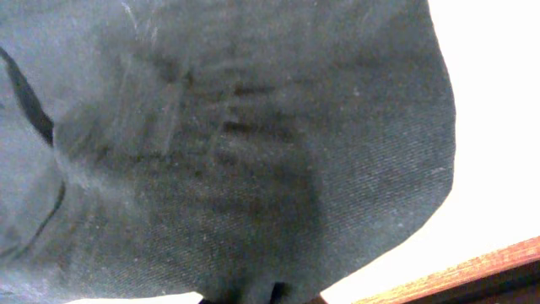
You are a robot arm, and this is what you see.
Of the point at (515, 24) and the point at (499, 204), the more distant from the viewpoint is the point at (499, 204).
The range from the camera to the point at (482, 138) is 14 cm.
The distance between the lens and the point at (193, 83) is 14 cm.
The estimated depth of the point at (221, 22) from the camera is 13 cm.
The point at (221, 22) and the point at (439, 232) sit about 18 cm from each other.
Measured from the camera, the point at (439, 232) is 17 cm away.
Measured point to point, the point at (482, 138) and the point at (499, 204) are 5 cm apart.
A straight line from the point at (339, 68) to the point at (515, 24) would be 8 cm long.
